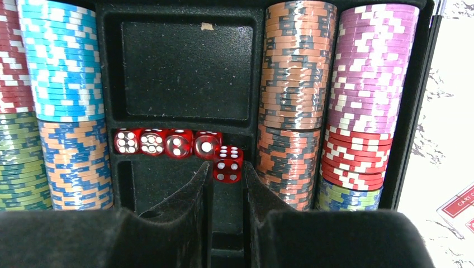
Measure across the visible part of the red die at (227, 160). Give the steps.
True size ≈ 2.5 cm
Edges: (226, 182), (229, 146)
Apparent size = √((229 - 226)² + (182 - 146)²) = 36 px
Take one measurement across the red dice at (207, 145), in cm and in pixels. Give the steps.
True size ≈ 1.8 cm
Edges: (194, 144), (219, 146)
Apparent size = √((219 - 194)² + (146 - 144)²) = 25 px
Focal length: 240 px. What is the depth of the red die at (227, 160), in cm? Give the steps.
Distance from the camera = focal length · true size / apparent size = 240 · 2.5 / 36 = 16.7 cm
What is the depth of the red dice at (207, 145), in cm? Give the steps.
Distance from the camera = focal length · true size / apparent size = 240 · 1.8 / 25 = 17.3 cm
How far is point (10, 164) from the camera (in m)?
0.156
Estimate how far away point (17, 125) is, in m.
0.153
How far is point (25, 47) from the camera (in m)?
0.136
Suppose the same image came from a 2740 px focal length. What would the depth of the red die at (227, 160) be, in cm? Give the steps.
Distance from the camera = focal length · true size / apparent size = 2740 · 2.5 / 36 = 190.3 cm
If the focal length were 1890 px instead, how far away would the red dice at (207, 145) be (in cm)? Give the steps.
Distance from the camera = focal length · true size / apparent size = 1890 · 1.8 / 25 = 136.1 cm
